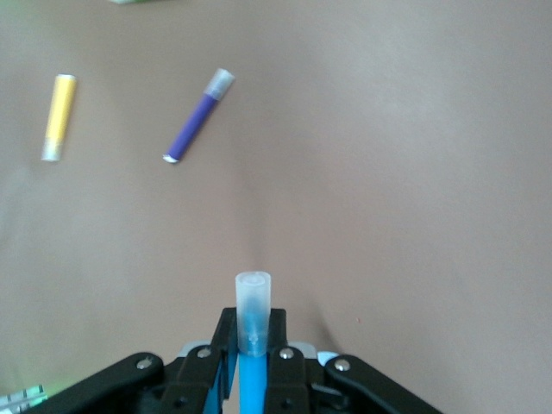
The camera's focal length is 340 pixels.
Which is closer to the camera if you compare pixel (74,242) and the purple pen @ (197,121)? the purple pen @ (197,121)
In terms of distance to the camera, which is greater: pixel (203,34) or the bright blue marker @ (252,383)? pixel (203,34)
the depth at pixel (395,97)? A rough figure will do. Say it as you would aloud. thirty-three centimetres
Distance from camera: which is greater, pixel (404,29) or the yellow pen @ (59,116)? the yellow pen @ (59,116)
Which of the two, pixel (46,41) or pixel (418,291), is further from the camera? pixel (46,41)
Tell me how far into the scene pixel (73,228) sits, measured from the camera. A rough figure will do. Say it as you would aloud. forty-nine centimetres
